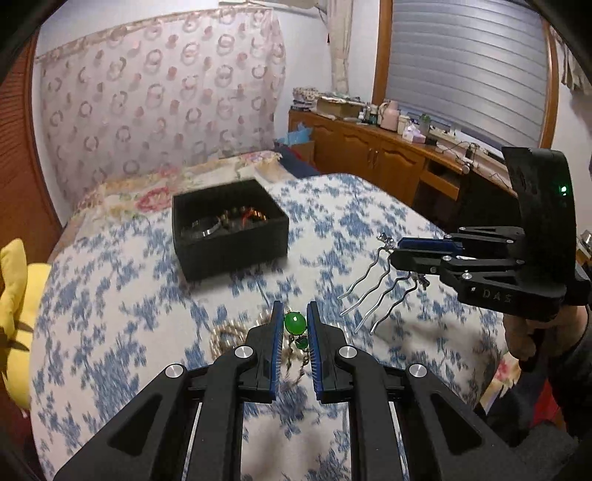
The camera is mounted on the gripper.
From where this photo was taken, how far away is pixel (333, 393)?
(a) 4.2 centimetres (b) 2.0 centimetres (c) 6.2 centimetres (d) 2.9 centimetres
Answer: c
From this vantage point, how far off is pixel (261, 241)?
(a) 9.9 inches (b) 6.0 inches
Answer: a
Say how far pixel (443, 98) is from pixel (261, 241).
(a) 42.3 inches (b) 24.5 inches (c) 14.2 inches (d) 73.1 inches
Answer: d
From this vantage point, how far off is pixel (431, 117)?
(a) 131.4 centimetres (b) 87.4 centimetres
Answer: a
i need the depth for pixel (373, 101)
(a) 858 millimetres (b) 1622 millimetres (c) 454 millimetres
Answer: b
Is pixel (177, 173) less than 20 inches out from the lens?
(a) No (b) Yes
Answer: a
